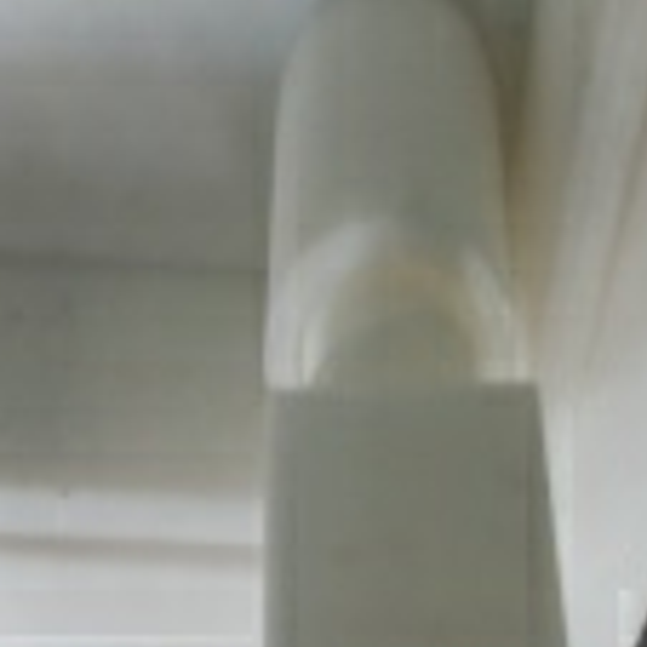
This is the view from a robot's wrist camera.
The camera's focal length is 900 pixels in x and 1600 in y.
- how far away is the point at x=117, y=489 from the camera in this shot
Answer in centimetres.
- It's about 14 centimetres away.
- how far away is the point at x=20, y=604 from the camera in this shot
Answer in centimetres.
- It's about 15 centimetres away.
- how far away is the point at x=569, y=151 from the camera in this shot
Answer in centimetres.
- It's about 11 centimetres away.
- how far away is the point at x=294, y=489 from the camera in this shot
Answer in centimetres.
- It's about 10 centimetres away.
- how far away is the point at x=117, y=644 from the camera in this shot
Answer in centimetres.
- It's about 15 centimetres away.
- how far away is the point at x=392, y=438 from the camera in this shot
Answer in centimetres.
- It's about 10 centimetres away.
